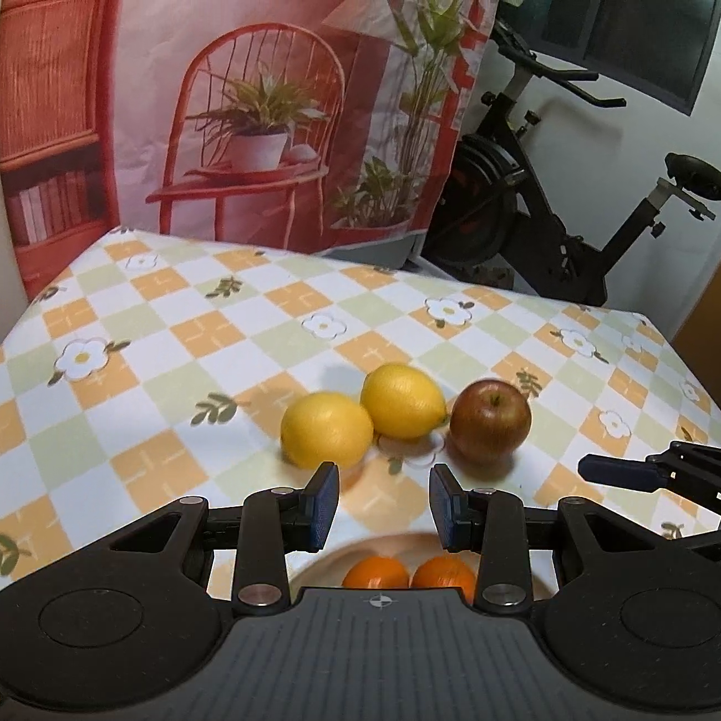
the apple span across (centimetres):
6.1
closer: the bowl or the apple:
bowl
range the apple located at (490,421) to the bowl located at (316,574) (centimetres):
15.8
